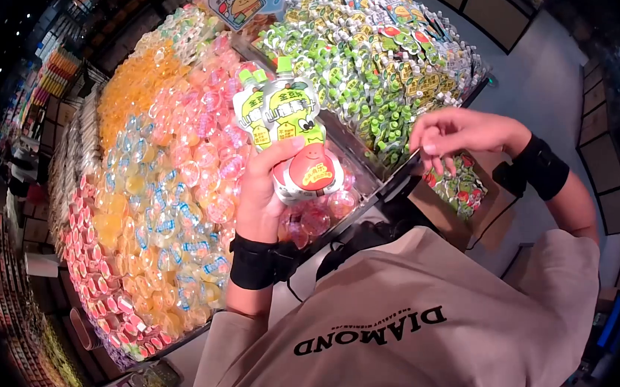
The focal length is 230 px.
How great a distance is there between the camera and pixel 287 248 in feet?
1.056

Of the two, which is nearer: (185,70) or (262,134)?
(262,134)

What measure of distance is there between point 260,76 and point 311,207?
40.2 centimetres

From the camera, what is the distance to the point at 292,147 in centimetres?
24.6

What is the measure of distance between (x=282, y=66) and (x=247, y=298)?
1.148 ft

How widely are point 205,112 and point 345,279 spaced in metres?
0.563

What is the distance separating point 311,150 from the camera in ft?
0.815

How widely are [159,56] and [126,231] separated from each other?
784 mm

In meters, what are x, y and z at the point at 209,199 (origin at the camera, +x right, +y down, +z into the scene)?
(-0.255, 0.017, 0.546)

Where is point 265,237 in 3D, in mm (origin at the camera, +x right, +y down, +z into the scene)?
(-62, 62, 317)

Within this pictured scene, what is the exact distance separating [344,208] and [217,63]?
0.610m

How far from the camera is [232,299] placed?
0.350m

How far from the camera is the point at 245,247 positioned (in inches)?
12.48

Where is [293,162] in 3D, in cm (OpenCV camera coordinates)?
(-1.9, -3.4, 25.2)

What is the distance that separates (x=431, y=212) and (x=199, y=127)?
0.785 meters

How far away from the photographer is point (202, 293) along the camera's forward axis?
0.539m

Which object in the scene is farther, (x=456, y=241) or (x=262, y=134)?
(x=456, y=241)

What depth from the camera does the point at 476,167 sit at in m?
0.784

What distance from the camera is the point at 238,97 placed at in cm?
24.8

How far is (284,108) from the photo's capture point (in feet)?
0.769
